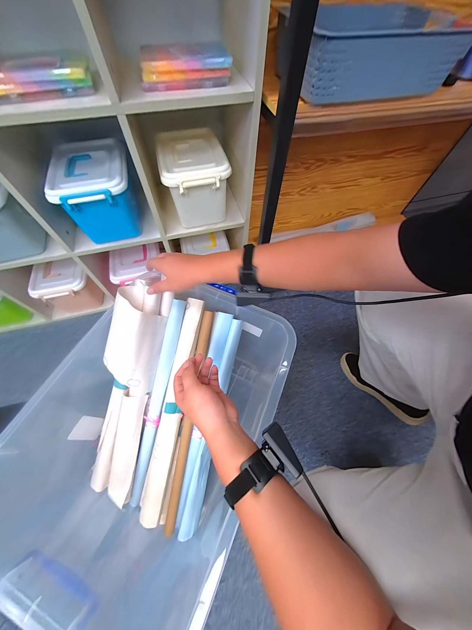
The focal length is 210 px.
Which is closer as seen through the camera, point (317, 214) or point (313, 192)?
point (313, 192)

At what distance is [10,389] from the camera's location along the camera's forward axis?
81.4 centimetres

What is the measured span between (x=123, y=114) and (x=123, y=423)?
2.291ft

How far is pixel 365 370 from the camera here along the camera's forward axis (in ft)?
2.365

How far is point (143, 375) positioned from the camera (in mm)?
529

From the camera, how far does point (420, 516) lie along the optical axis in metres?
0.283

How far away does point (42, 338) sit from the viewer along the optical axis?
0.913 metres

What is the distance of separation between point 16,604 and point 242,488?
0.391 meters

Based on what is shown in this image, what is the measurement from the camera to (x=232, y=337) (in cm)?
55.6

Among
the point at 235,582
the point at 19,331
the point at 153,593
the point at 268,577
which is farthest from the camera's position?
the point at 19,331

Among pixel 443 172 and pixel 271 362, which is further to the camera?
pixel 443 172

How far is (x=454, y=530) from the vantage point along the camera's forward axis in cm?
26.5

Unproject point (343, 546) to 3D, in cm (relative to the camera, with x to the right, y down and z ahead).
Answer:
(12.5, 26.9, 24.2)

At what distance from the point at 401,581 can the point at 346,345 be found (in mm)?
727

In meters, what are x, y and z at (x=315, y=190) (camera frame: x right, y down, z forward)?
(0.355, -0.558, 0.930)

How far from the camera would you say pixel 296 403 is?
2.587ft

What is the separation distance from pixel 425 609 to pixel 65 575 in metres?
0.549

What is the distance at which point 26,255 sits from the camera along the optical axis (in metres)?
0.646

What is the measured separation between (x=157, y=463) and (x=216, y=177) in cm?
78.6

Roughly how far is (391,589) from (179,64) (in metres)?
0.895

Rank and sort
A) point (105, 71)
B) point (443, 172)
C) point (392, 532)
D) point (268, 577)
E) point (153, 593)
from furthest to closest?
point (443, 172) > point (153, 593) > point (105, 71) > point (392, 532) > point (268, 577)

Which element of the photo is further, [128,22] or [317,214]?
[317,214]

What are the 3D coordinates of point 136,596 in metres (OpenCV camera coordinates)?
(-0.235, 0.662, 0.490)
